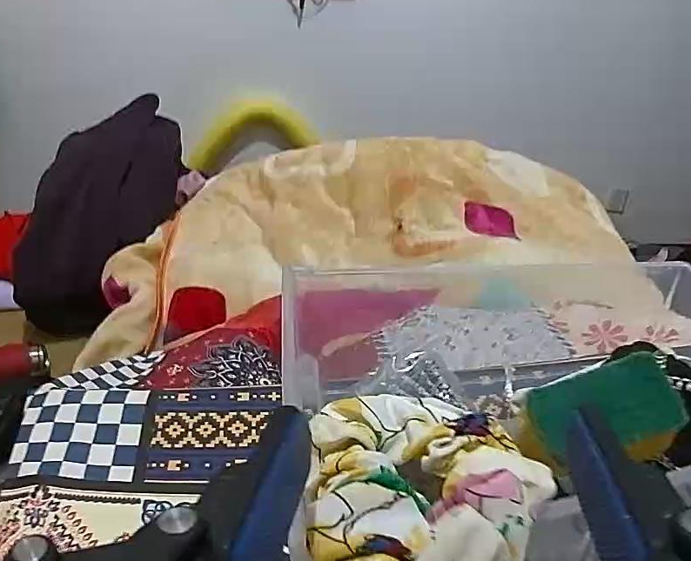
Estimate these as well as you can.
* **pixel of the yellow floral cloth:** (421, 502)
